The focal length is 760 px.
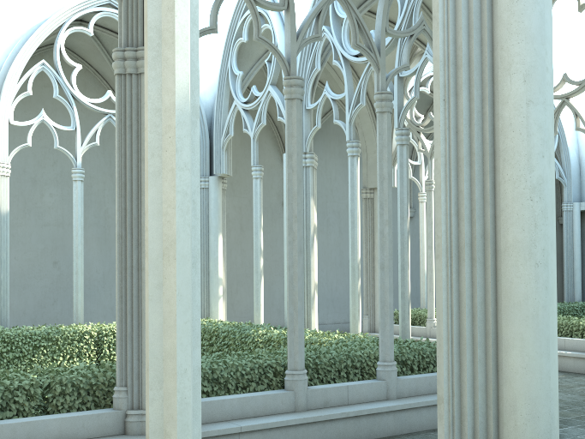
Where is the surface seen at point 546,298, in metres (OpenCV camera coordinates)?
(1.15, 0.36, 3.38)

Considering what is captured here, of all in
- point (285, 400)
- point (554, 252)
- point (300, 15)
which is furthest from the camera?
point (300, 15)

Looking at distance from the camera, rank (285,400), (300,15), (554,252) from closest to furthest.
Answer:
(554,252) → (285,400) → (300,15)

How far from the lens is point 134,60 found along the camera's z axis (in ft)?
24.8

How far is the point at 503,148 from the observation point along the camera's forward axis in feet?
11.4

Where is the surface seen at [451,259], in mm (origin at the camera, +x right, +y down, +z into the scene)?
(744, 185, 3501)

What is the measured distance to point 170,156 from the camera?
2.79 metres

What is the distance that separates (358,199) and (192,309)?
9849 millimetres

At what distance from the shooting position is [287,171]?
8515mm

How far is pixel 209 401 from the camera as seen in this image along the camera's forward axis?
776cm

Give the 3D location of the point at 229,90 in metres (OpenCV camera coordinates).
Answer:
(-1.33, -2.78, 16.70)

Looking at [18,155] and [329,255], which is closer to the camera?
[18,155]

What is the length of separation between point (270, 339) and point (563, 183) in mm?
14519

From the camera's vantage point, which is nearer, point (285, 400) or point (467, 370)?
point (467, 370)

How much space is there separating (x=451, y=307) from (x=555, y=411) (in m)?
0.67

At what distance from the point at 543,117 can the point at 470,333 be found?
1.04 metres

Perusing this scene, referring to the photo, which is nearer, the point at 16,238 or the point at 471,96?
the point at 471,96

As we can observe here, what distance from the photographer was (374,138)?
19.2m

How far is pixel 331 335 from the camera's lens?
39.3 feet

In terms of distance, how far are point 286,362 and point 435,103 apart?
5.64 metres

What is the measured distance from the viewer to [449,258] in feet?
11.5

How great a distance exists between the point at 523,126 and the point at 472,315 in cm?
90

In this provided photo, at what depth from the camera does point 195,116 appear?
2.90 meters
